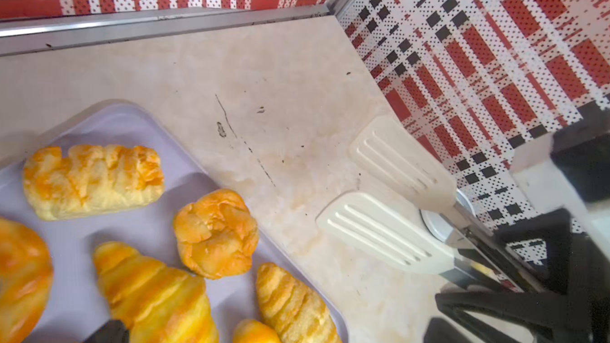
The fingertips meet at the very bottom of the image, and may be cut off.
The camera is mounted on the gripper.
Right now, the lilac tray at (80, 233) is ten inches from the gripper tips.
